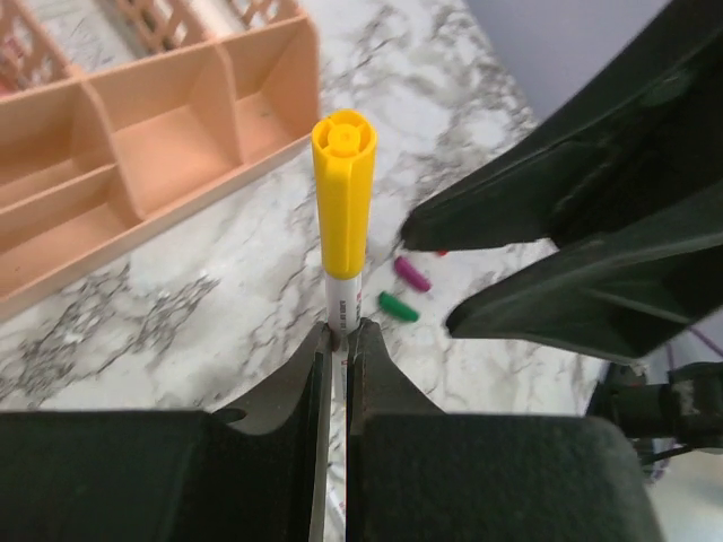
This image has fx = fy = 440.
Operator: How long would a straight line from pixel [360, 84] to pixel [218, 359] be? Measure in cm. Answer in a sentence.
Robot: The distance from pixel [360, 84] to pixel [218, 359] is 31.0 centimetres.
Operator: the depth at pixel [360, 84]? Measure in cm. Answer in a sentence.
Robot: Pixel [360, 84] has a depth from the camera of 44.9 centimetres.
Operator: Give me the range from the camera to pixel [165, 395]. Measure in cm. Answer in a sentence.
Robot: The depth of pixel [165, 395] is 26.8 centimetres.
